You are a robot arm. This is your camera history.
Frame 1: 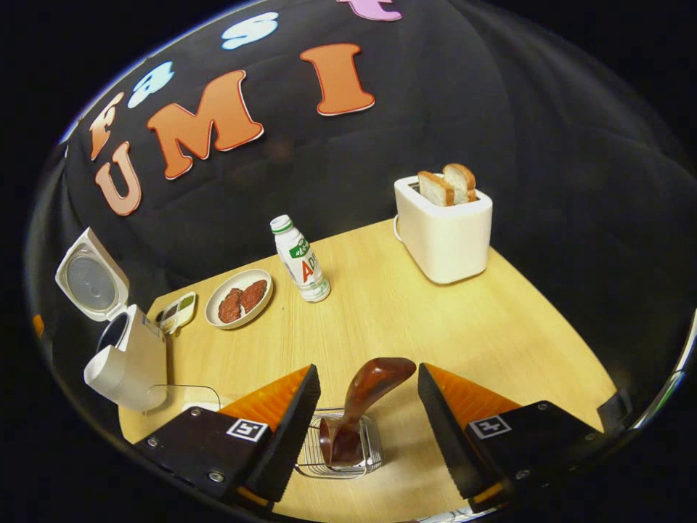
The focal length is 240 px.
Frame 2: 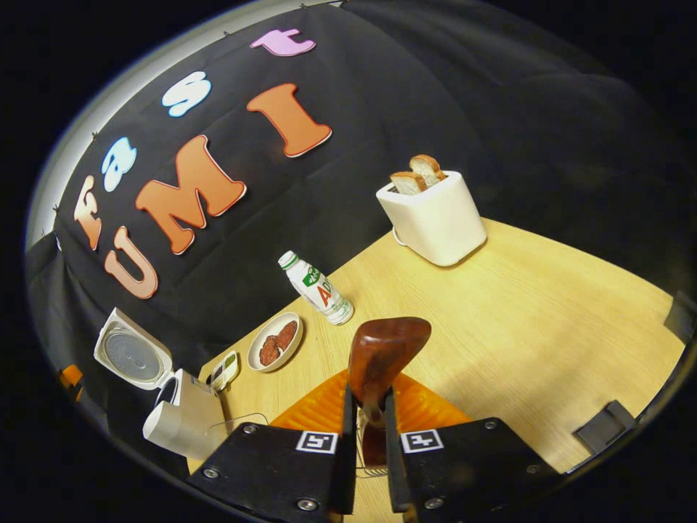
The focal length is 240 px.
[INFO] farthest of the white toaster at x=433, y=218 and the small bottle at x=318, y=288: The small bottle.
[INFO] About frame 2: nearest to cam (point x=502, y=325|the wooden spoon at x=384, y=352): The wooden spoon at x=384, y=352.
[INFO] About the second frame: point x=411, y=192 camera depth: 37.8 cm.
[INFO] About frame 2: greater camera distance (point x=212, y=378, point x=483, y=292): Point x=212, y=378.
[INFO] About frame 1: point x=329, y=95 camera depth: 47.6 cm.
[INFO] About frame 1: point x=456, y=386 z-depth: 9.7 cm.
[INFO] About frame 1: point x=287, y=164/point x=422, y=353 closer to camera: Point x=422, y=353.
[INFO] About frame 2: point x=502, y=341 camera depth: 22.8 cm.
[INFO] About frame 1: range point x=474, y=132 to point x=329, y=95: 45.8 cm.
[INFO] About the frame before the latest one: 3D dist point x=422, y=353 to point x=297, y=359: 20.3 cm.
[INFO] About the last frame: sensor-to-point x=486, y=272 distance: 34.1 cm.
